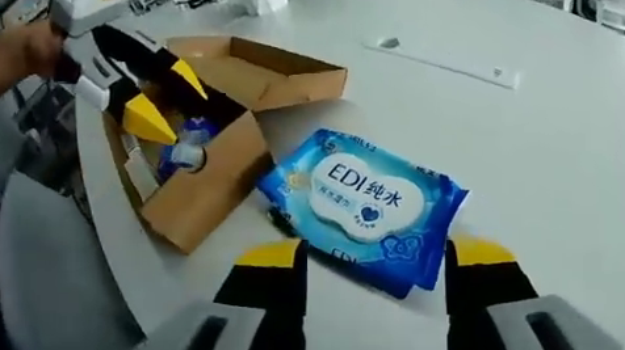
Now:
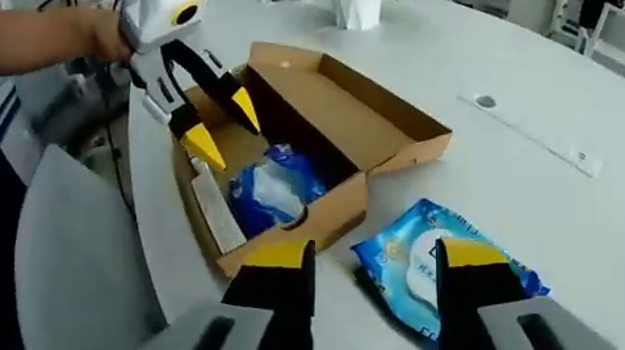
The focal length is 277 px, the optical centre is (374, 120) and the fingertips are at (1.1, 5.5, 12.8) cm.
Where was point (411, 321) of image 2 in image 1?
[321, 244]
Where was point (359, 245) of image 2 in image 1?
[261, 181]
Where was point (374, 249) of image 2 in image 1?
[276, 182]
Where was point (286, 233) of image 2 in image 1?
[194, 177]
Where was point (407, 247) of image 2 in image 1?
[308, 174]
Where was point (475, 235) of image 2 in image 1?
[374, 151]
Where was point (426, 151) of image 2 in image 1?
[317, 89]
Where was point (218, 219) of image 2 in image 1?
[143, 182]
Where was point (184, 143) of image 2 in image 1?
[125, 121]
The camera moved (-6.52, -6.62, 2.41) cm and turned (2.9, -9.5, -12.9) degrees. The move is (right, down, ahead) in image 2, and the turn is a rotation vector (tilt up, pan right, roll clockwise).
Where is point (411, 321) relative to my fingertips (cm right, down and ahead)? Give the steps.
Match in image 1: (321, 244)
Lens distortion: too large to triangulate
Depth by eye ≈ 19.1 cm
Right of the camera ≈ 3.2 cm
Down from the camera ≈ 17.4 cm
Offset = (right, down, depth) − fingertips = (3.2, 17.4, 19.1) − (1.1, 5.5, 12.8) = (2.1, 11.9, 6.3) cm
Is that point where the fingertips would close? no
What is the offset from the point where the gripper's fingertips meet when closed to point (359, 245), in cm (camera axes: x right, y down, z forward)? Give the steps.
Match in image 1: (261, 181)
Lens distortion: too large to triangulate
Depth by eye ≈ 24.0 cm
Right of the camera ≈ -1.4 cm
Down from the camera ≈ 11.7 cm
Offset = (right, down, depth) − fingertips = (-1.4, 11.7, 24.0) − (1.1, 5.5, 12.8) = (-2.5, 6.2, 11.2) cm
Is that point where the fingertips would close? no
